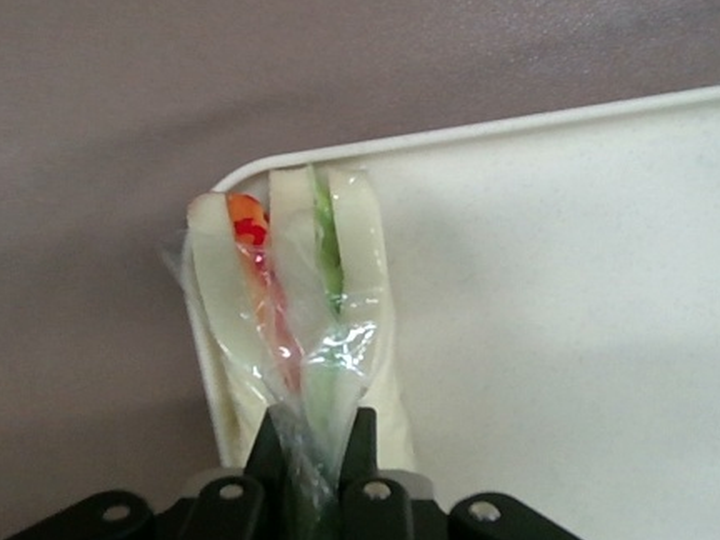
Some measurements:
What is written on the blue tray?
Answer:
The tray is white, with no visible writing.
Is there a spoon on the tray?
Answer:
No, there's no spoon in view.
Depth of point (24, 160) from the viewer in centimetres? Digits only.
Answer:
20.6
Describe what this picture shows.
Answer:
A black gripper holds the clear wrapper of a sandwich with red and green fillings at the corner of a white tray on a brownish-grey surface.
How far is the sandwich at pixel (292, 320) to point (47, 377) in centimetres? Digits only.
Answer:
10.7
